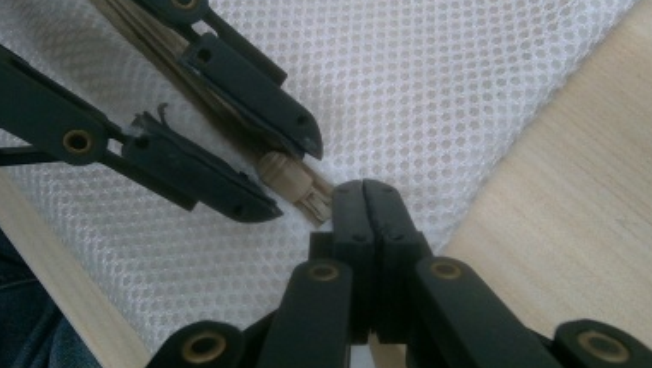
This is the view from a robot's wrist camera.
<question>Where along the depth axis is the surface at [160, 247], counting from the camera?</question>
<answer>Approximately 114 millimeters.</answer>
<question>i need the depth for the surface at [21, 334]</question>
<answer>Depth: 188 millimeters.</answer>
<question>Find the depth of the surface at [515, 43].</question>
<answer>Approximately 115 millimeters.</answer>
